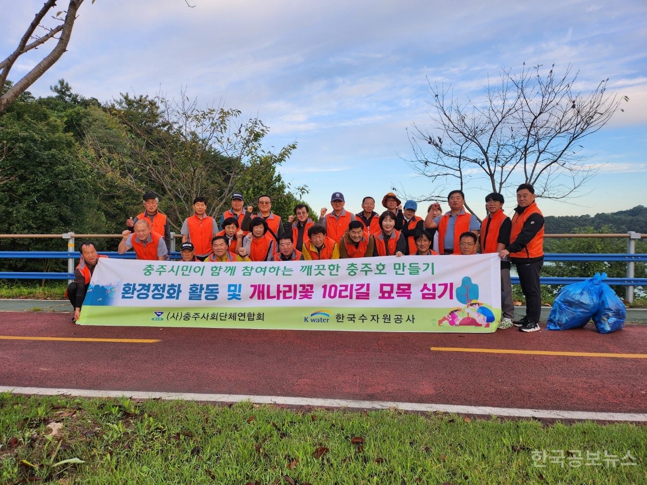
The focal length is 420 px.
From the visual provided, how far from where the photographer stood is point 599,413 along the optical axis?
3.31 meters

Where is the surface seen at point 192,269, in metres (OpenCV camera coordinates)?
(-1.96, 0.40, 6.36)

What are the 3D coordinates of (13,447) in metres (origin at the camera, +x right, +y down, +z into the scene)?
(-2.00, 1.32, 2.73)

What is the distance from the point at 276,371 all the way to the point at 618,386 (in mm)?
3195

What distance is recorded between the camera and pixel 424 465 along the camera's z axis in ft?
8.22

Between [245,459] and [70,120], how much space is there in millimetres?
38131

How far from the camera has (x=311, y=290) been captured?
6.04 meters

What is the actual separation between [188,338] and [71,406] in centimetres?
232

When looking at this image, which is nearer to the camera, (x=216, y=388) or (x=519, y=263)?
(x=216, y=388)

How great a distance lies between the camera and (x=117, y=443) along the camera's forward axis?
281 cm

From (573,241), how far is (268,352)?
1523 cm

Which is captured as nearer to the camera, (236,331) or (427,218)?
(236,331)

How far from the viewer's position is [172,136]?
12.1 metres

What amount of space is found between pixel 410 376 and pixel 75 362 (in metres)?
3.61

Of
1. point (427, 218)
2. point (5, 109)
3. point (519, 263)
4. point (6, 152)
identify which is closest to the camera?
point (5, 109)

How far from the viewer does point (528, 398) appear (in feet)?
11.8

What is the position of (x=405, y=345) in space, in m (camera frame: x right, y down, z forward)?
(1.01, 1.26, 5.18)

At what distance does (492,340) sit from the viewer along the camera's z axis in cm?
538

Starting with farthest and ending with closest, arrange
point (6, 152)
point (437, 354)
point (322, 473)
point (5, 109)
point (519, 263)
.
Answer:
point (6, 152)
point (519, 263)
point (437, 354)
point (5, 109)
point (322, 473)

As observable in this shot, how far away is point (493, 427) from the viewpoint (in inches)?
117

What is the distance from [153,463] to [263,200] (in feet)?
16.6

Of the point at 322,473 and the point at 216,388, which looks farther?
the point at 216,388

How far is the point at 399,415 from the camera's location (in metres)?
3.21
